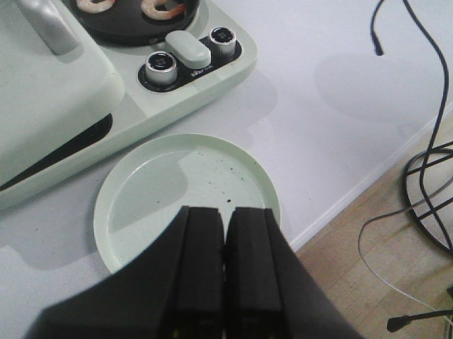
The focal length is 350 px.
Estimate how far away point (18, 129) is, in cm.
27.4
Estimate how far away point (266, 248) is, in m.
0.09
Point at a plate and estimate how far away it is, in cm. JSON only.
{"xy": [175, 171], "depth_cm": 38.9}
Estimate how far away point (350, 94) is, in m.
0.49
